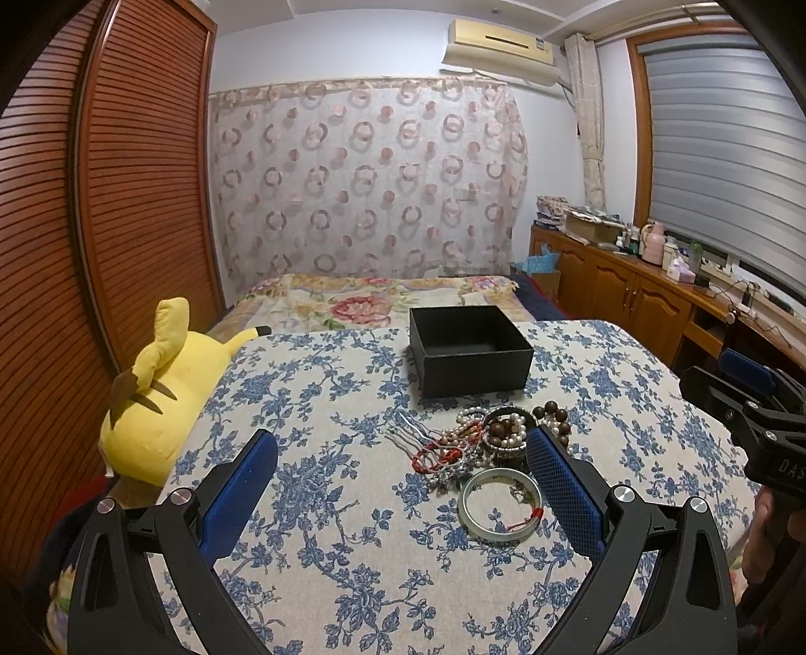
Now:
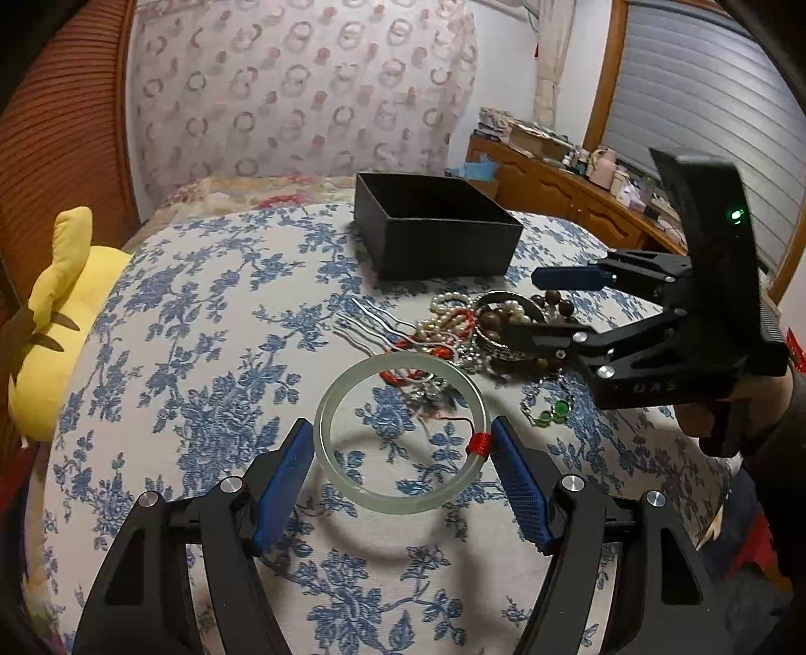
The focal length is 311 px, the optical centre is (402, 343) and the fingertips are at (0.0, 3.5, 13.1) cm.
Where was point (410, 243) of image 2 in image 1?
[442, 373]
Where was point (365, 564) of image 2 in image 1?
[379, 574]
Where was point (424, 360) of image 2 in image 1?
[442, 458]
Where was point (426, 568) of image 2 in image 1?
[417, 583]
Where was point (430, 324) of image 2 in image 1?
[452, 433]
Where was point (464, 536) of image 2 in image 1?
[447, 568]
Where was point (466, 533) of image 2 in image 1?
[449, 567]
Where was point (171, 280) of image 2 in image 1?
[269, 384]
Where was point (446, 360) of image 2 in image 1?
[457, 459]
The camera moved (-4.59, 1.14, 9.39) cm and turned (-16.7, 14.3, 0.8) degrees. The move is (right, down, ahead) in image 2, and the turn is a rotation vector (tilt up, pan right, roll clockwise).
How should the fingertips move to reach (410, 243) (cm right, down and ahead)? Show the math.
Same point in image 1: (442, 373)
Lens distortion: small
With the camera's turn undone = (442, 373) rotated by (16.7, -14.3, -0.8) degrees = (363, 281)
Shift in x = 363 - 410 = -47 px
Pixels from centre = 363 - 402 = -39 px
Depth = (focal length · move right - pixels from centre · move ahead) / shift = (311 · (-4.59) - (-39) · 9.39) / (-47) = (-1427.49 - (-366.21)) / (-47) = -1061.28 / (-47) = 22.6 cm
Right of the camera ≈ 0.6 cm
Down from the camera ≈ -7.5 cm
From the fingertips = (right, down, depth) - fingertips = (0.6, -7.5, 22.6) - (0.0, 3.5, 13.1) = (0.6, -11.0, 9.5) cm
Between the fingers? no
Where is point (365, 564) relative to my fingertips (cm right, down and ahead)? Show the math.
Same point in image 1: (379, 574)
Lens distortion: too large to triangulate
Estimated depth ≈ 11.1 cm
Right of the camera ≈ -1.6 cm
Down from the camera ≈ 9.7 cm
From the fingertips = (right, down, depth) - fingertips = (-1.6, 9.7, 11.1) - (0.0, 3.5, 13.1) = (-1.6, 6.2, -2.0) cm
Between the fingers? no
